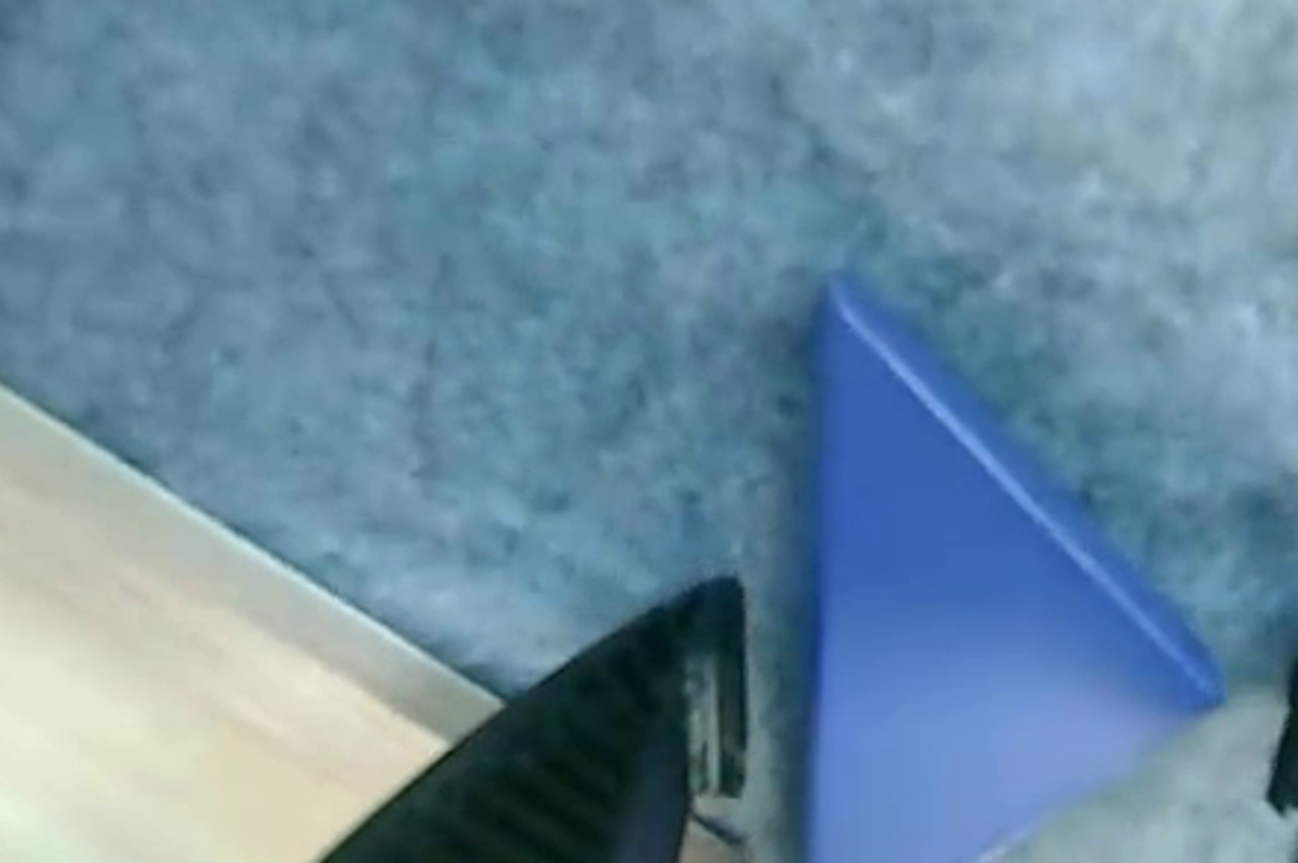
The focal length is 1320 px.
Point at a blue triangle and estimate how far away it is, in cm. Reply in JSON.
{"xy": [1002, 661], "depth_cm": 10.9}
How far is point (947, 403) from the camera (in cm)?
10.3
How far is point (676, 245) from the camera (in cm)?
10.7
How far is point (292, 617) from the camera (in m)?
0.11
